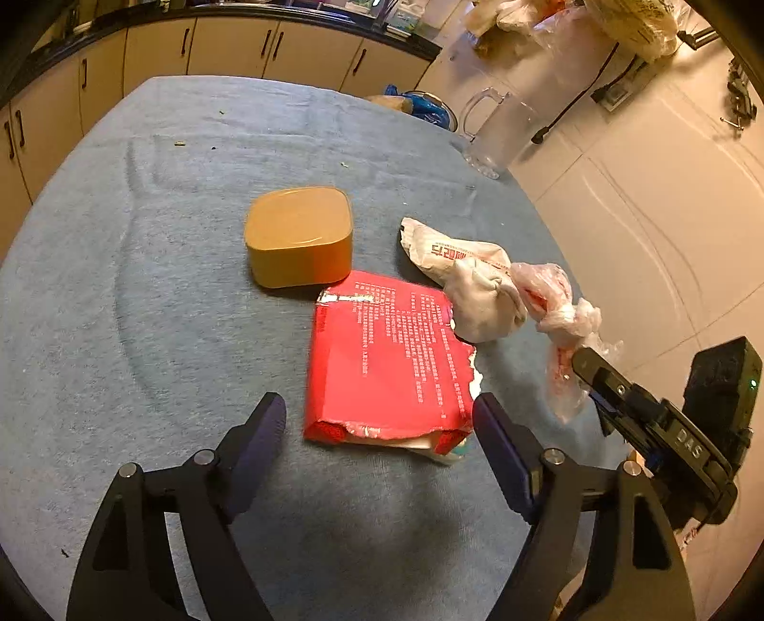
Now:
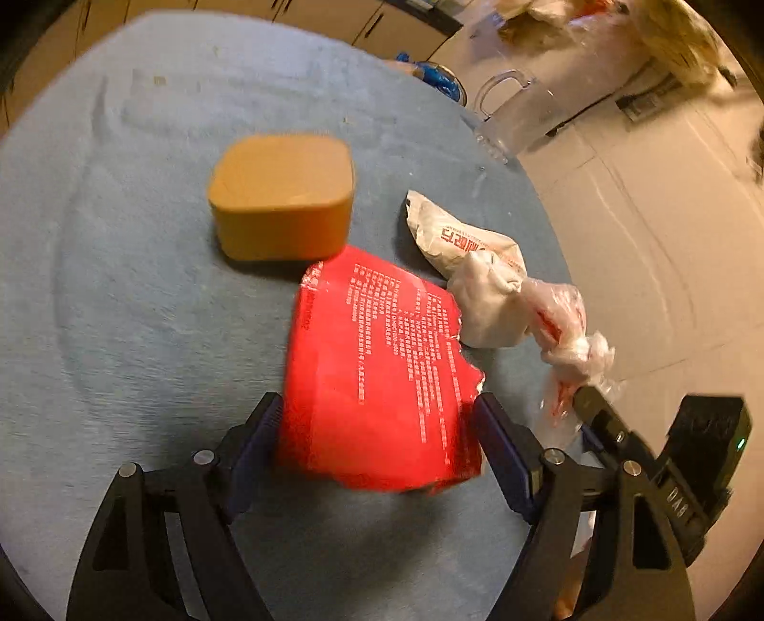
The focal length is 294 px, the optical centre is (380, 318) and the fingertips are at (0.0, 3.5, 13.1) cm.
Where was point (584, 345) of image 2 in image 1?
[570, 310]
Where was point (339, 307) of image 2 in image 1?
[347, 316]
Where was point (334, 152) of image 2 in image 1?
[336, 199]
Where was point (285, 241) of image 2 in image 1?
[304, 271]
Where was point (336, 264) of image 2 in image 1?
[344, 284]
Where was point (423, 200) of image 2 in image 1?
[416, 224]
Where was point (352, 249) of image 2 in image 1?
[356, 272]
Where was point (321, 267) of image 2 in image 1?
[331, 288]
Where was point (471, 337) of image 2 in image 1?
[467, 332]
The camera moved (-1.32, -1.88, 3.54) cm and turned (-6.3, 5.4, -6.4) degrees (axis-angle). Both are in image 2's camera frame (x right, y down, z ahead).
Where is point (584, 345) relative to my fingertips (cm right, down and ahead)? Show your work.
Same point in image 1: (570, 310)
Lens distortion: too large to triangulate
Estimated depth ≈ 12.3 cm
Right of the camera ≈ 10.4 cm
Down from the camera ≈ 1.4 cm
From the fingertips = (right, down, depth) - fingertips = (10.4, 1.4, 12.3) - (0.0, 3.5, 13.1) = (10.4, -2.1, -0.8) cm
Between the fingers? no
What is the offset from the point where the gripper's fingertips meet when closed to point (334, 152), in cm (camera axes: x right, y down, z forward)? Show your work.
Same point in image 1: (336, 199)
Lens distortion: too large to triangulate
Estimated depth ≈ 12.4 cm
Right of the camera ≈ -2.2 cm
Down from the camera ≈ -8.0 cm
From the fingertips = (right, down, depth) - fingertips = (-2.2, -8.0, 12.4) - (0.0, 3.5, 13.1) = (-2.2, -11.5, -0.7) cm
Between the fingers? no
